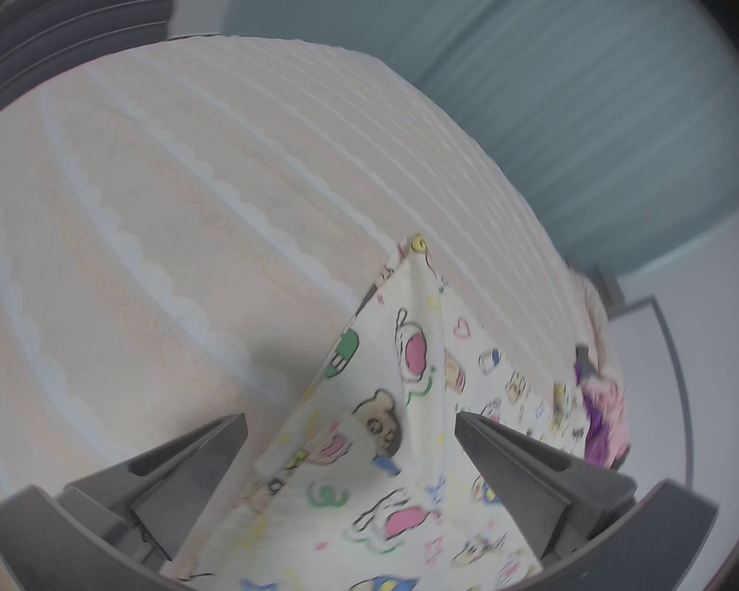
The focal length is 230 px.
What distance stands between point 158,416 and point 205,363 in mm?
36

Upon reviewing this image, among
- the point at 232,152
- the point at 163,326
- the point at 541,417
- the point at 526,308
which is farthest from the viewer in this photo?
the point at 526,308

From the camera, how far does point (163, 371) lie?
0.268ft

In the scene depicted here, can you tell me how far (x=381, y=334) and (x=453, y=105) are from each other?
1.40m

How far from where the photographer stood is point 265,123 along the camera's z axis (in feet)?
0.63

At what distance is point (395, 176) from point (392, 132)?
0.15 metres

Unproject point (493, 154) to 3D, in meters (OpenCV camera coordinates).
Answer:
(0.693, -0.781, 1.078)

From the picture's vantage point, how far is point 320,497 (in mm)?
90

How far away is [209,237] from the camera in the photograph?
12.1 centimetres

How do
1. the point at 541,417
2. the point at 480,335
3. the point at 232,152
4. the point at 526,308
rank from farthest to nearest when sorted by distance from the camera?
the point at 526,308 > the point at 541,417 > the point at 480,335 > the point at 232,152

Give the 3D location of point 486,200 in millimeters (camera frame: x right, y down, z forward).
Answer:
(273, -220, 483)

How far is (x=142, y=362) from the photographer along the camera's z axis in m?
0.08

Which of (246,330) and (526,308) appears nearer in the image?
(246,330)

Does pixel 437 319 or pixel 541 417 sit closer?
pixel 437 319

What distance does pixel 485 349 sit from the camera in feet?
0.75

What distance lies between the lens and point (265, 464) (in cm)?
8.8

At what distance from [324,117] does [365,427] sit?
0.35 m

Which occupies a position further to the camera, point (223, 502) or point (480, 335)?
point (480, 335)

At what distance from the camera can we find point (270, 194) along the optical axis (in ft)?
0.53

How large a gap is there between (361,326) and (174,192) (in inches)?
6.35

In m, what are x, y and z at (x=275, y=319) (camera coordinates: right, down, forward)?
(-0.055, 0.014, 0.126)

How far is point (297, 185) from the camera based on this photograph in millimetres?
179

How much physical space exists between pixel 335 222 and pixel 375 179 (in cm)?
10.3
